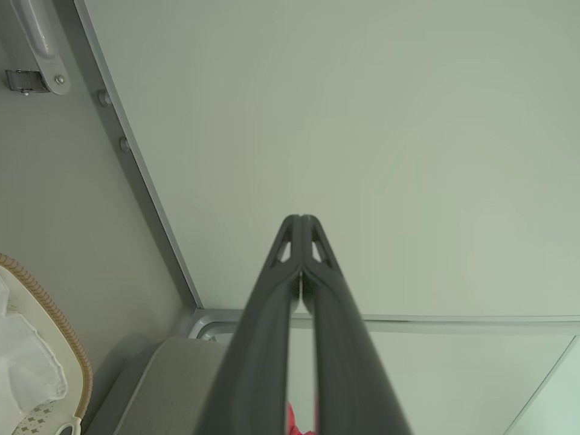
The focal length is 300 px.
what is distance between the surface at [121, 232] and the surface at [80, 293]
6.7 in
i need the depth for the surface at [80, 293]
23.5 in
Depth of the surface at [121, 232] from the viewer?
28.2 in
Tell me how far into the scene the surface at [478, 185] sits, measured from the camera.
23.5 in
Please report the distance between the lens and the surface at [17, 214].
18.7 in
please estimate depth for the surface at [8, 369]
15.7 in
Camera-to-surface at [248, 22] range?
19.3 in
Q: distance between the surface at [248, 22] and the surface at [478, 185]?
21.6 in
